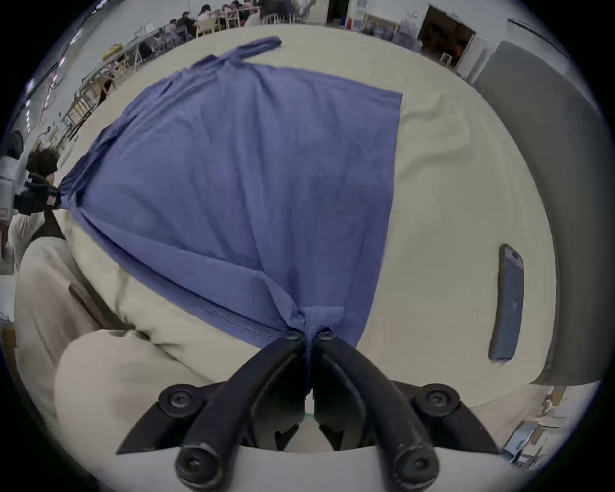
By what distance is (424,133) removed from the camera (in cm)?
18.9

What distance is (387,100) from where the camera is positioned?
8.66 inches

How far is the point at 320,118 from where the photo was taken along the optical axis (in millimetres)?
212

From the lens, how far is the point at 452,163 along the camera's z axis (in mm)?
180

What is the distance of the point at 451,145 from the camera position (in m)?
0.18

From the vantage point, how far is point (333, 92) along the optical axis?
213 mm
